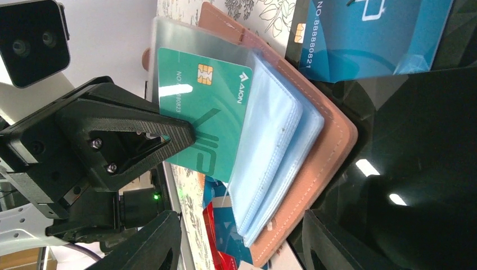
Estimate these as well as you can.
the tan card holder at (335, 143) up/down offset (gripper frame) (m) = 0.031 up
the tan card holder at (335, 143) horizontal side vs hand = right
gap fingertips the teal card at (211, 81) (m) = 0.078
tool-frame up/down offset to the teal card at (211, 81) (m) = 0.042 up
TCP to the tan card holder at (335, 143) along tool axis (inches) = 0.4
